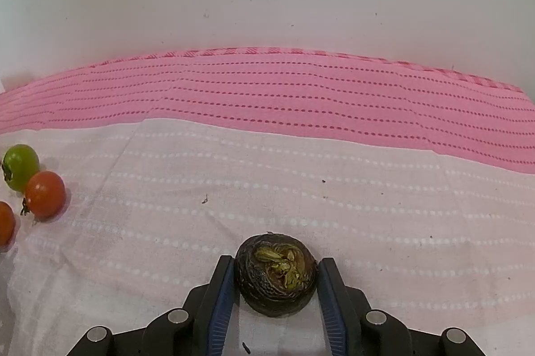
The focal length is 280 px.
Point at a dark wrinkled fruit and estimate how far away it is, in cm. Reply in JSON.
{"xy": [276, 278], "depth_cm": 10.7}
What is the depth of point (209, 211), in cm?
15.0
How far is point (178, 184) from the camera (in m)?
0.161
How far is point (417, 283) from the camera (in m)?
0.124
